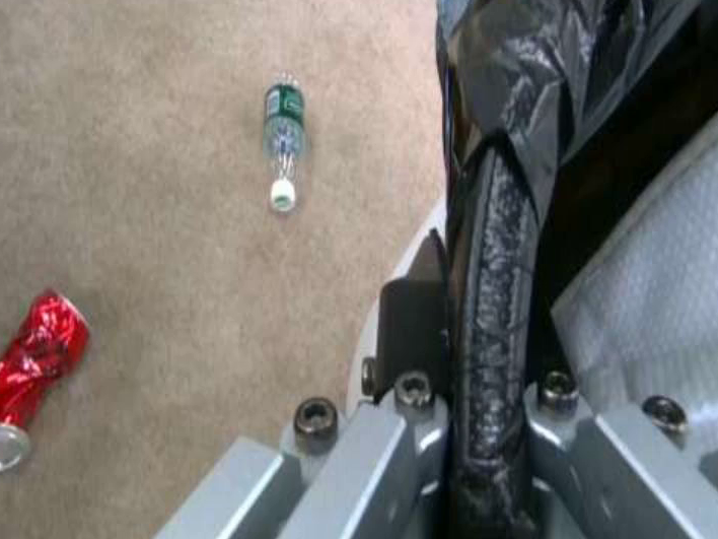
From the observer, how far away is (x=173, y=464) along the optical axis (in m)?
0.514

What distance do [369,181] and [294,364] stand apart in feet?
0.973

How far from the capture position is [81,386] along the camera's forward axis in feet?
1.699

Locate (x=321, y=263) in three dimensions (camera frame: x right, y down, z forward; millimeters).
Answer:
(-51, -7, 699)

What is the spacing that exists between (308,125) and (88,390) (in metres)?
0.439

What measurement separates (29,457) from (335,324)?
1.090 ft

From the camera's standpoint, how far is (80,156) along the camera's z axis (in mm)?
634

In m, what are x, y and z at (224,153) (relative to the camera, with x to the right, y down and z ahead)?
(-0.188, -0.123, 0.720)

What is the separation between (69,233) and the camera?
58.4cm

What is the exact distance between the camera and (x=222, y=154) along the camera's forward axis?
71.9 cm

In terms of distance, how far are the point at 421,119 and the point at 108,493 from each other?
2.279 feet

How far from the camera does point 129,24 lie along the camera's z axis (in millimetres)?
765

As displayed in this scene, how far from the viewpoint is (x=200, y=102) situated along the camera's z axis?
74.6cm

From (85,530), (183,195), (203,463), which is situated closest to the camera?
(85,530)

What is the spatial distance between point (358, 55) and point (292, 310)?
47.6 centimetres

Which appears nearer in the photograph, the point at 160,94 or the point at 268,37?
the point at 160,94

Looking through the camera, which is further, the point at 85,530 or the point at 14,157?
the point at 14,157

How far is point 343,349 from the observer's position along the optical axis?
64.7cm

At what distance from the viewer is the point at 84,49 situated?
2.332 feet

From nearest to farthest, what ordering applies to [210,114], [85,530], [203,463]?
[85,530]
[203,463]
[210,114]

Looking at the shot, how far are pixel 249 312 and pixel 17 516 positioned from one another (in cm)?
26.2

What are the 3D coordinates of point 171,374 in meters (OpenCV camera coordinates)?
(-0.200, 0.084, 0.554)

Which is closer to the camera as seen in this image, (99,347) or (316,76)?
(99,347)
